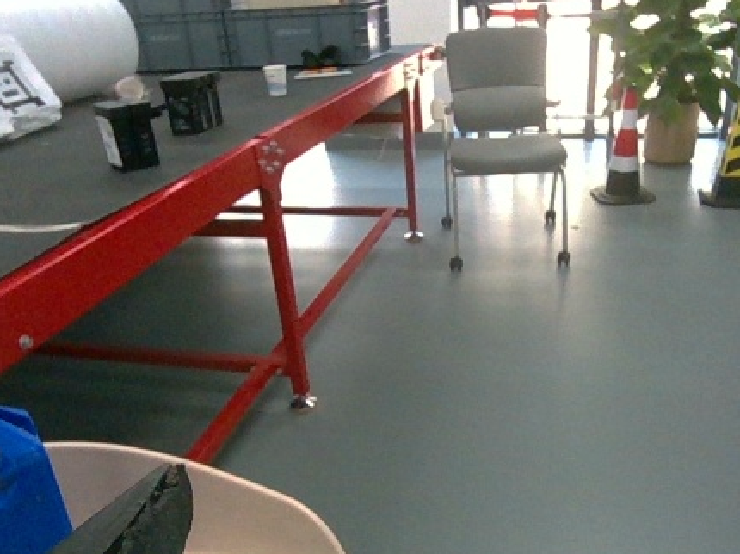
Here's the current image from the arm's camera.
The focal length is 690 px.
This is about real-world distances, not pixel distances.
Input: Distance between pixel (226, 162) and pixel (0, 360) please
Output: Approx. 0.71 m
Input: Find the distance between pixel (111, 123) and the camera.
Output: Approx. 1.42 m
Input: So how far is pixel (31, 109) from pixel (245, 190)?
Output: Approx. 0.77 m
